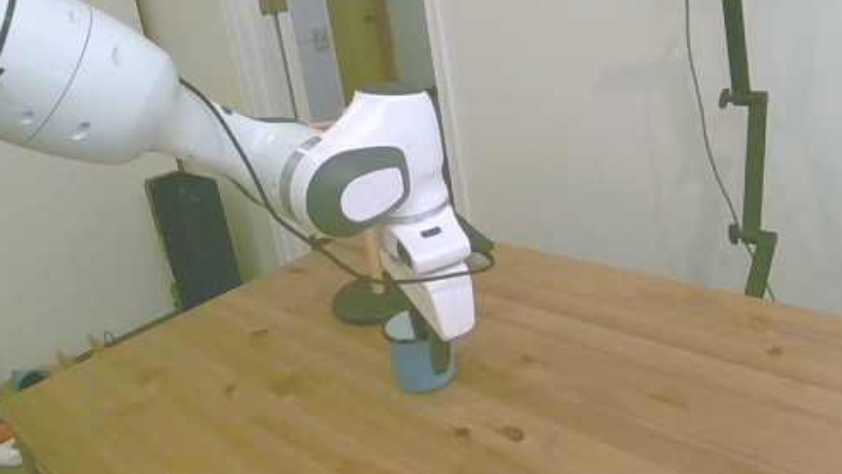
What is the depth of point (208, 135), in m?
0.632
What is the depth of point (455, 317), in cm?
67.8
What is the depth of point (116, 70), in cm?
45.8
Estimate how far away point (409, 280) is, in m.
0.750
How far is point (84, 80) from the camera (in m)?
0.443
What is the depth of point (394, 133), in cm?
65.5
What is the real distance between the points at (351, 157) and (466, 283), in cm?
17.6
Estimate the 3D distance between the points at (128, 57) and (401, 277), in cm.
40.9
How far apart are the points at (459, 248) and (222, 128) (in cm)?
25.7
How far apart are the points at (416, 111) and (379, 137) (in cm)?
4.7
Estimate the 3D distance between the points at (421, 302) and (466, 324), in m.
0.066
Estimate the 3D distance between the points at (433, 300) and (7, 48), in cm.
41.2
